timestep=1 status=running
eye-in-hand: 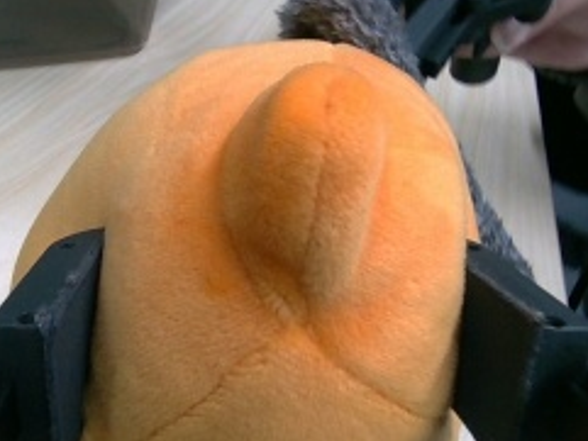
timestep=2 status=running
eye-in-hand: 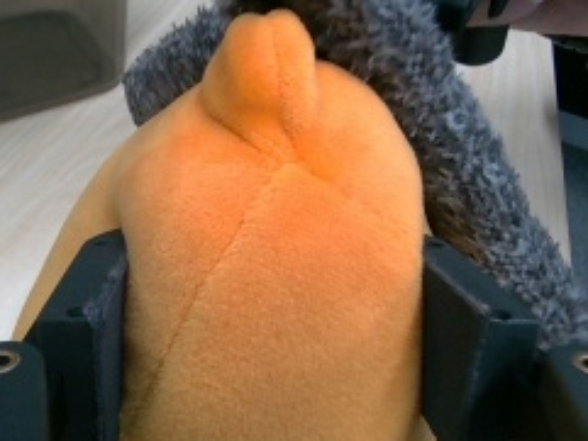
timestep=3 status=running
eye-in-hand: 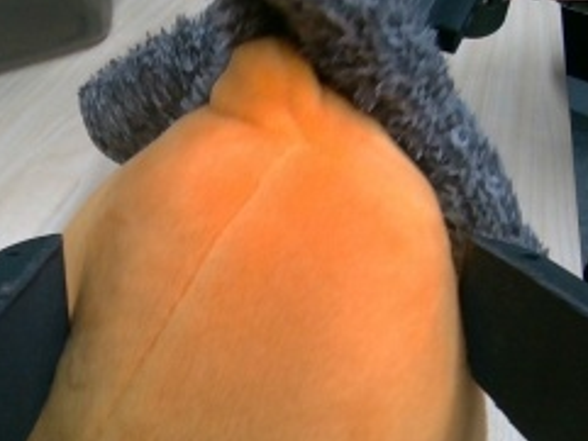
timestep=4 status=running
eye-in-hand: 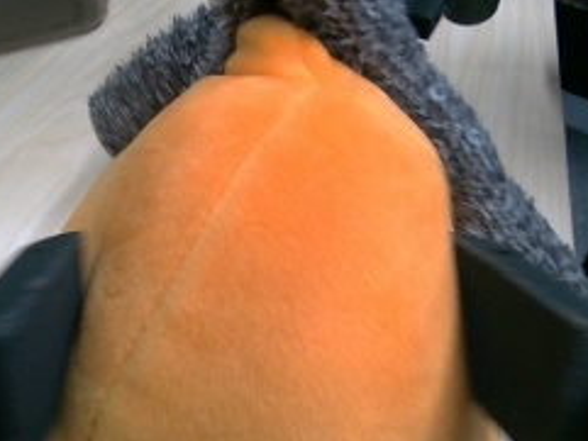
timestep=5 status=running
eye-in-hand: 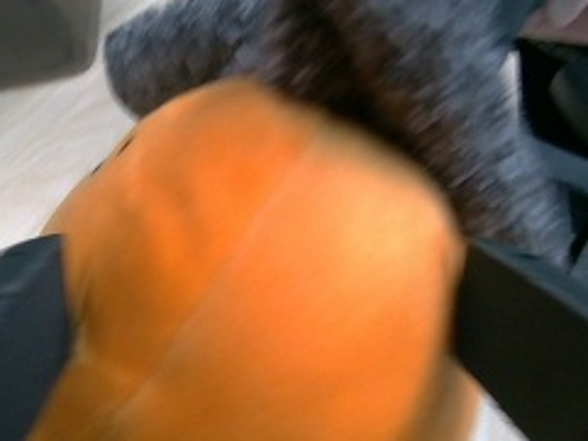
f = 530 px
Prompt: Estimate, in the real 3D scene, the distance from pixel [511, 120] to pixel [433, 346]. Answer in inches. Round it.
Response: ~2 inches

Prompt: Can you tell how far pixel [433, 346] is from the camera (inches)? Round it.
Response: ~4 inches

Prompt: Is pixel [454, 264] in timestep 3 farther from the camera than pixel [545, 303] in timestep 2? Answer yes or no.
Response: No

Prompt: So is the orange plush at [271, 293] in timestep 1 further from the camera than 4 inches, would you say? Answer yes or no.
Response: No

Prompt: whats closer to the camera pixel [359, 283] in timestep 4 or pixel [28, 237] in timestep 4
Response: Pixel [359, 283] in timestep 4

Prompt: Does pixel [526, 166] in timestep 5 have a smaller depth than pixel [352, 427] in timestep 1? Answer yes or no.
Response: No

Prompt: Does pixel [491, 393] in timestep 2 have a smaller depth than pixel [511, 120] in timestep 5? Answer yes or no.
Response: Yes

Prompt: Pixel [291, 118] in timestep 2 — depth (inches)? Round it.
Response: ~3 inches

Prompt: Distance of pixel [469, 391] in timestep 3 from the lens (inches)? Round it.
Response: ~4 inches

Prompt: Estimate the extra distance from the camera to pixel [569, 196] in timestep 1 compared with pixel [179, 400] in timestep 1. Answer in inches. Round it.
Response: ~57 inches

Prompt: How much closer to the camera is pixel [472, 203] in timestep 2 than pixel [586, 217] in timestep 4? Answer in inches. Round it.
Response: 46 inches

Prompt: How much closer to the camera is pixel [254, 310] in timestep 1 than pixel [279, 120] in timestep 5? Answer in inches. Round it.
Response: 1 inch

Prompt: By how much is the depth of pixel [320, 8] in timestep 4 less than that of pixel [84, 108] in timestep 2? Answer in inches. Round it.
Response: 8 inches

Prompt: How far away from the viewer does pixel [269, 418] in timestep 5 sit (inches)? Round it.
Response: ~3 inches

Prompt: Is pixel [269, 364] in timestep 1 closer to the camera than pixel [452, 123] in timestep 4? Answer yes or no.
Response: Yes

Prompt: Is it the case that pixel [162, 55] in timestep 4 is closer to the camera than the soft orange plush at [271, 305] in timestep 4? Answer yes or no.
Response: No

